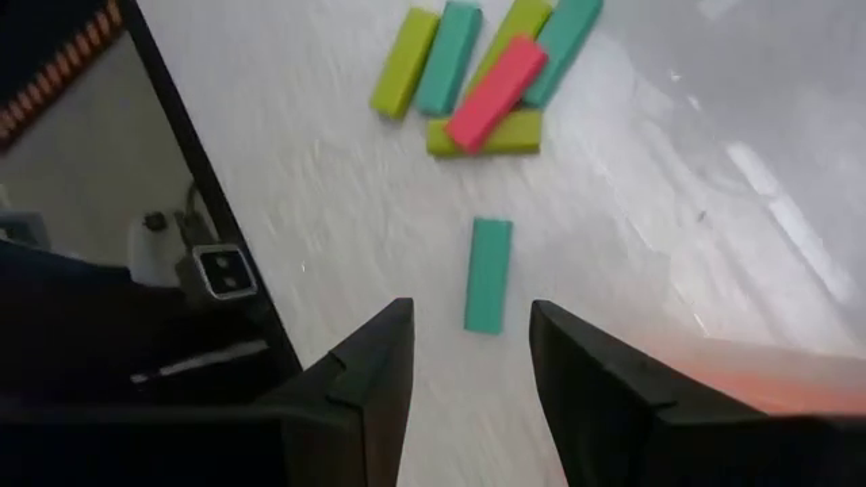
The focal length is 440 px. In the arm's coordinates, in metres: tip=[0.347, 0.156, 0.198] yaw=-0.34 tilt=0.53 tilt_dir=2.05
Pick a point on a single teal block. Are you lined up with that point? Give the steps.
Single teal block: pixel (489, 275)
Going straight down, the gripper lands at: (567, 271)
Gap right in the image ≈ -0.049 m
Gap up in the image ≈ -0.002 m
Image right, in the arm's axes = (cos(yaw), sin(yaw)) = (cos(-0.34), sin(-0.34)) = (0.943, -0.333)
Image up, in the arm's axes = (-sin(yaw), cos(yaw)) = (0.333, 0.943)
Move = gap right * image right + gap up * image up = -0.049 * (0.943, -0.333) + (-0.002) * (0.333, 0.943) = (-0.047, 0.014) m
Goal = tip + move = (0.347, 0.156) + (-0.047, 0.014) = (0.300, 0.170) m
Length of the move = sqrt((-0.047)^2 + 0.014^2) = 0.049 m
Lined up (within 0.02 m)? 0.049 >= 0.02, so no
